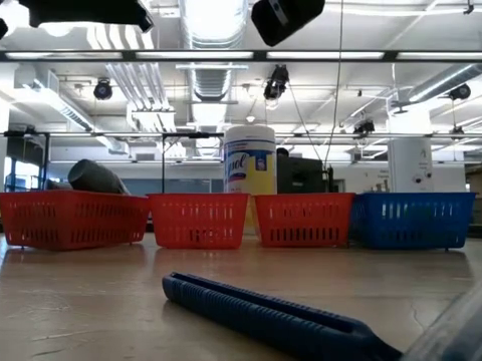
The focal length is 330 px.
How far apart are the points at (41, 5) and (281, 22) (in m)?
0.187
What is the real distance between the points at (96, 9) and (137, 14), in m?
0.028
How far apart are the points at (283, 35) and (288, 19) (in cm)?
1.5
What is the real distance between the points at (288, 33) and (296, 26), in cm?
1.4
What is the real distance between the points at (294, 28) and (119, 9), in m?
0.132
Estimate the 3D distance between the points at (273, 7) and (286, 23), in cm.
3.5
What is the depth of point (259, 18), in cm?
27.9
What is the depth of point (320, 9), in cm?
23.8
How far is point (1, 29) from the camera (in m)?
0.213
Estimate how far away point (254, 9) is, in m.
0.278
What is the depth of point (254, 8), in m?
0.278
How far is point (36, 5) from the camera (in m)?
0.218
